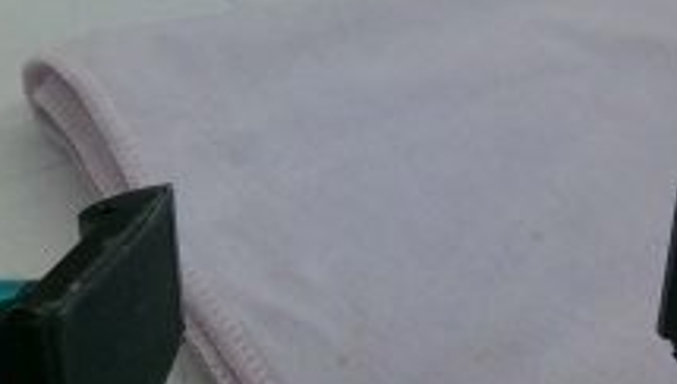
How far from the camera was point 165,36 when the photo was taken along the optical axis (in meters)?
0.233

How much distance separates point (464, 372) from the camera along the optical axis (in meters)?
0.174

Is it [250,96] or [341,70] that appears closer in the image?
[250,96]

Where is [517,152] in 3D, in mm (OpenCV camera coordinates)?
(65, -14, 245)

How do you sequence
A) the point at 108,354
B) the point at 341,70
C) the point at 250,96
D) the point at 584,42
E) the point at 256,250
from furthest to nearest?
1. the point at 584,42
2. the point at 341,70
3. the point at 250,96
4. the point at 256,250
5. the point at 108,354

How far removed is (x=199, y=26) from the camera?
0.244m

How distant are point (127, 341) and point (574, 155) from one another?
0.207 m

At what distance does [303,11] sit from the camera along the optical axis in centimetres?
27.5

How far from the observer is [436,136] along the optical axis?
0.243 m

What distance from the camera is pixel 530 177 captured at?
237 millimetres

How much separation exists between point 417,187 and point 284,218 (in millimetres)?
47

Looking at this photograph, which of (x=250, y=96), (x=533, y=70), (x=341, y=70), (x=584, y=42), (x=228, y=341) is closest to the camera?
(x=228, y=341)

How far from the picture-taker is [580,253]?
0.214 m

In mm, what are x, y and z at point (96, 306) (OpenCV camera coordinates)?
(-25, 12, 72)

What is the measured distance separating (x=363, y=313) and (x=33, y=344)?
0.406 ft

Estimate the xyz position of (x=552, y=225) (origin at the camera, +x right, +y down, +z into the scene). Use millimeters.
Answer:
(70, 11, 221)

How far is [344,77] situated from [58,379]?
20.4 cm

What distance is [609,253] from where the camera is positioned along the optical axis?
21.7cm

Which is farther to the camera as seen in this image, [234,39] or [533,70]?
[533,70]

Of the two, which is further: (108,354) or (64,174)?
(64,174)

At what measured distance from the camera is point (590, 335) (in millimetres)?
191

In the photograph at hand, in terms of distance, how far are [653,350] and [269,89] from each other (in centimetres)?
14.9
